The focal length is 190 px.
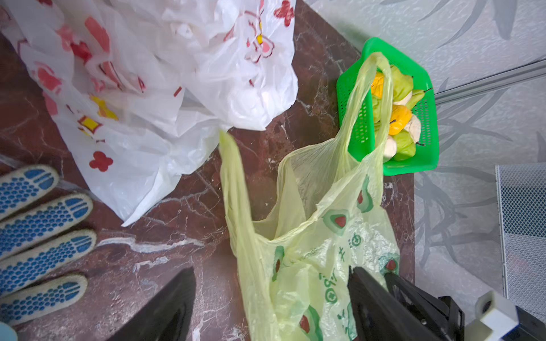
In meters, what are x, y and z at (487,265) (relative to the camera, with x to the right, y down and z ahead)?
(0.639, 0.267, 0.564)

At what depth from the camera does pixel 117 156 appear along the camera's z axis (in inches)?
6.70

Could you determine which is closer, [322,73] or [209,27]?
[209,27]

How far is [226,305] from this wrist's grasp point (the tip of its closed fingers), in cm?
23.9

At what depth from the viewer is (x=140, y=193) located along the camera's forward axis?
180 mm

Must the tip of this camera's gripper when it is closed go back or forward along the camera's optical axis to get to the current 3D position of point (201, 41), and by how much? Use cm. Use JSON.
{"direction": "forward", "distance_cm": 6.2}

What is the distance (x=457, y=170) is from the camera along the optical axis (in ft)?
2.156

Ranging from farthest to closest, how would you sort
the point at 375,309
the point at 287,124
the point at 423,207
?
the point at 423,207 → the point at 287,124 → the point at 375,309

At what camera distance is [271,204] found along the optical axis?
335 millimetres

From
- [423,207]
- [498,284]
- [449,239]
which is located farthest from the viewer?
[423,207]

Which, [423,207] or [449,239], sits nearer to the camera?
[449,239]

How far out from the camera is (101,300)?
0.670ft

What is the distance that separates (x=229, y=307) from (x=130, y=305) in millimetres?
126

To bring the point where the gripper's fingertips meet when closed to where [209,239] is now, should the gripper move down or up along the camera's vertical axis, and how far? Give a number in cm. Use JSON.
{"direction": "down", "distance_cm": 4.2}

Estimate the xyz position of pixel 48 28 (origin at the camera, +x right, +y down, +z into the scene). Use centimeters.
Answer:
(-16.1, -9.5, 13.8)

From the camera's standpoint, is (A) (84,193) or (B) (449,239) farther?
(B) (449,239)

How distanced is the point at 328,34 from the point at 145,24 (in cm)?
43.4

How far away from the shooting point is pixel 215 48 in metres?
0.164

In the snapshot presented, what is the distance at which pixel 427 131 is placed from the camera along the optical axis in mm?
565

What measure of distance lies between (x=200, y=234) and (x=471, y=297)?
82.2cm

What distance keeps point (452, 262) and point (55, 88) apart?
95.9 centimetres

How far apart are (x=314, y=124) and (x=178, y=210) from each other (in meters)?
0.305

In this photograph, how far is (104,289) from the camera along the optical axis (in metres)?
0.206

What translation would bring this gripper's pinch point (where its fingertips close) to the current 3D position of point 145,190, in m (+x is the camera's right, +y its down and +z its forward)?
(-0.120, -0.031, 0.086)

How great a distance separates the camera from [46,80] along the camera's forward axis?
137 millimetres

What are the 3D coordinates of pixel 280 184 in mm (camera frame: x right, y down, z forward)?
(16, 26, 344)

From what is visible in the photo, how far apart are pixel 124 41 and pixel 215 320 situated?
0.322 m
